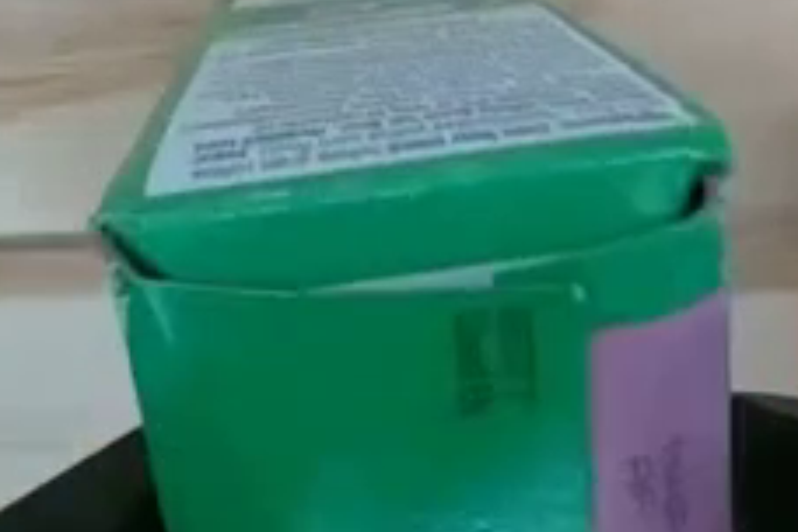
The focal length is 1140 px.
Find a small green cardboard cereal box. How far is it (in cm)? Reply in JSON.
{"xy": [425, 421], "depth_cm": 7.2}
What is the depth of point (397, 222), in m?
0.069
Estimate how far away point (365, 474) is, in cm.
7.3
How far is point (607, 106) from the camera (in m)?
0.078
